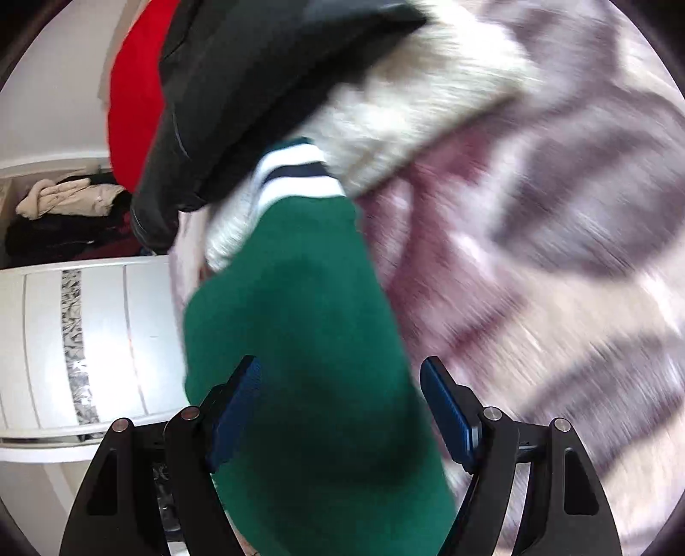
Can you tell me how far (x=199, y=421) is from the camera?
0.067 m

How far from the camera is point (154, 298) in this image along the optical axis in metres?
1.288

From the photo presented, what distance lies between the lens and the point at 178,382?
1.288 m

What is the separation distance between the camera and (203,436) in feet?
0.209

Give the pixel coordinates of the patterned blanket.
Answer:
[557,214]

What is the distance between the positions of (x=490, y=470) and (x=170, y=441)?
88 millimetres

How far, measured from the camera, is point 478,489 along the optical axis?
43 mm

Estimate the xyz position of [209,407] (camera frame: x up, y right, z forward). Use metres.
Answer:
(-0.039, -0.042, 0.075)

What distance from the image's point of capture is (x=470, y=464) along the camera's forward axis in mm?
61

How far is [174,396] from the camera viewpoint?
49.49 inches

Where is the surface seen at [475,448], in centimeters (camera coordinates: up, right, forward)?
(-4.8, 4.2, 6.3)

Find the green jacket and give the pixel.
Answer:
[308, 342]

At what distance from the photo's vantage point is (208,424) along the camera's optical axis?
68 mm
